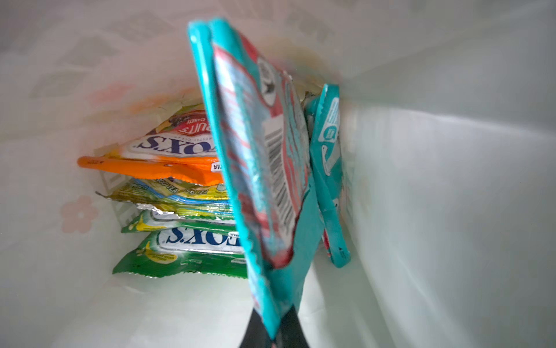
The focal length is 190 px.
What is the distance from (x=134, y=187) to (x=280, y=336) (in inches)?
6.39

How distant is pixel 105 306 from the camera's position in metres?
0.147

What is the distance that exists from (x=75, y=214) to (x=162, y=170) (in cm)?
6.6

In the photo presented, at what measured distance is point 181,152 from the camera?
151 millimetres

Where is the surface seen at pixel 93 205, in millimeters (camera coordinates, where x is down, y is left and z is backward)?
(23, 135, -146)

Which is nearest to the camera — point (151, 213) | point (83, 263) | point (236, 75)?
point (236, 75)

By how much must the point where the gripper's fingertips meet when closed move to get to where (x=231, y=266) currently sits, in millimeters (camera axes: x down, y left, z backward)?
(26, 36, -76)

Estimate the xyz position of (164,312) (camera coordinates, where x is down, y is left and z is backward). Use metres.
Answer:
(0.101, 0.084, -0.151)

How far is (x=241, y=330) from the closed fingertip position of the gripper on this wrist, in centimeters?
7.8

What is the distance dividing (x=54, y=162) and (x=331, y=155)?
7.63 inches

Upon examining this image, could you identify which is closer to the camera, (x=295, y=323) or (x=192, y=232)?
(x=295, y=323)

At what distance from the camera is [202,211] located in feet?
0.547

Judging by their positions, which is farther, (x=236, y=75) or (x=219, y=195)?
(x=219, y=195)

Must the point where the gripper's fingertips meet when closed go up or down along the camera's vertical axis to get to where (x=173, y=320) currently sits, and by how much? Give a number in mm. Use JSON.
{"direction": "down", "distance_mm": 55}

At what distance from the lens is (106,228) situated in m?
0.156

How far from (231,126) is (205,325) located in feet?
0.504

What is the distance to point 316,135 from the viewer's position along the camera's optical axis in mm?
155

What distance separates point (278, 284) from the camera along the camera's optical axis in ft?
0.209

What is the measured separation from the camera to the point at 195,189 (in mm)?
166

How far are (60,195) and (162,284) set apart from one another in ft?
0.310

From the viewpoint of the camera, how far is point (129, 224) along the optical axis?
17.4cm

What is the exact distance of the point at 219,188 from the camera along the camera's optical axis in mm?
164

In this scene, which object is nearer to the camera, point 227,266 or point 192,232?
point 227,266

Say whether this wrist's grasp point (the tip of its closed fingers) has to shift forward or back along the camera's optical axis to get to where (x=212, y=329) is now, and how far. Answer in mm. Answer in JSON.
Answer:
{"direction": "forward", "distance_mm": 49}

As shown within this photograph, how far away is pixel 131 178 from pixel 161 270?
79mm

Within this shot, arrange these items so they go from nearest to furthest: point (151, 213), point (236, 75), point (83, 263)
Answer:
1. point (236, 75)
2. point (83, 263)
3. point (151, 213)

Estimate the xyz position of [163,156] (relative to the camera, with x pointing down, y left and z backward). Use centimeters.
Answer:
(-1.1, 8.4, -14.8)
